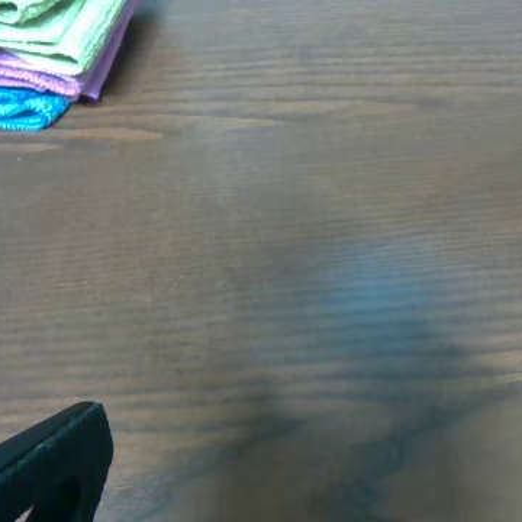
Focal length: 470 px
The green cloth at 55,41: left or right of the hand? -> Left.
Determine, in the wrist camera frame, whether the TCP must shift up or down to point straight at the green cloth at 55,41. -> Up.
